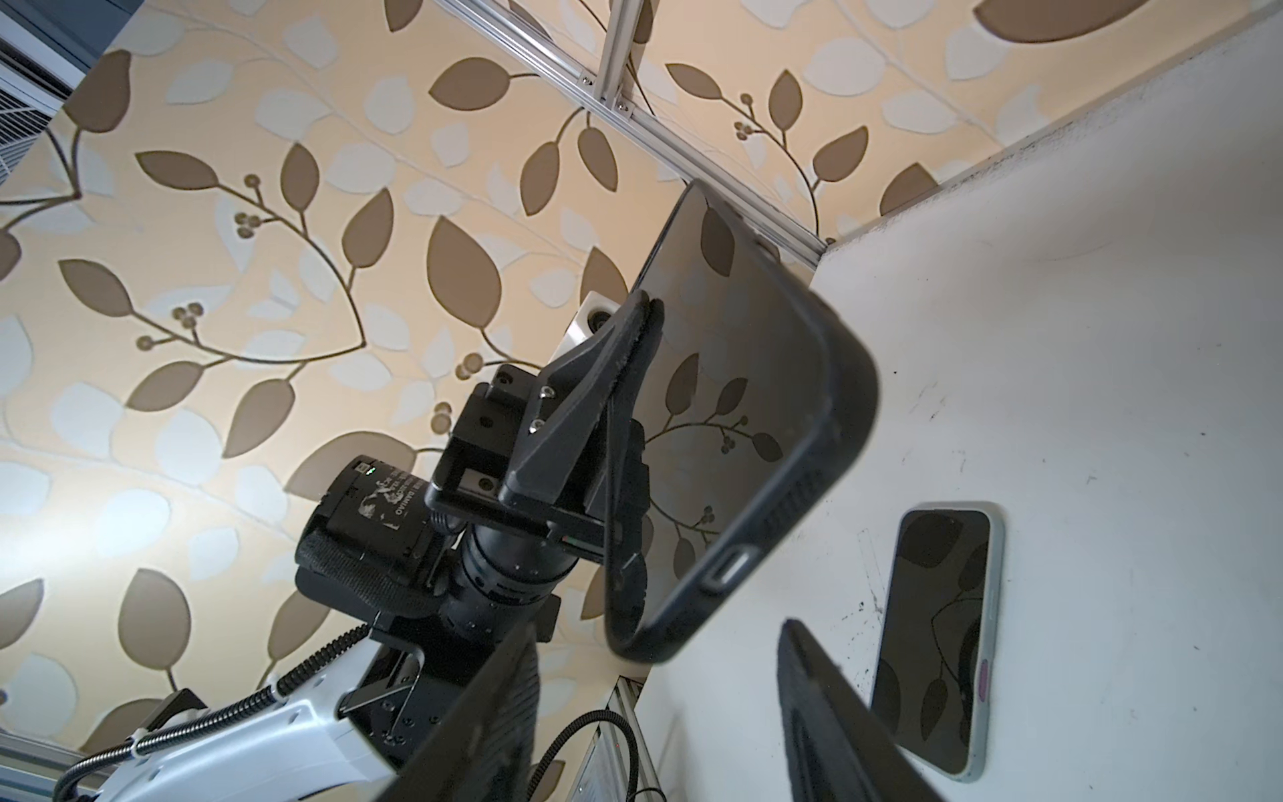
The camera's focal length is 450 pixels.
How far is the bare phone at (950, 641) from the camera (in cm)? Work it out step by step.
Physical span ≈ 7.1 cm
Opposite edges: (881, 636), (993, 645)
Apparent span = √((993 - 881)² + (645 - 636)²) = 112 px
Depth = focal length × physical span / apparent span = 450 × 7.1 / 112 = 28.5 cm
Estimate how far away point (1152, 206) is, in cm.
30.5
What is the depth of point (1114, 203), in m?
0.331
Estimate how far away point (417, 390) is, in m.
0.634
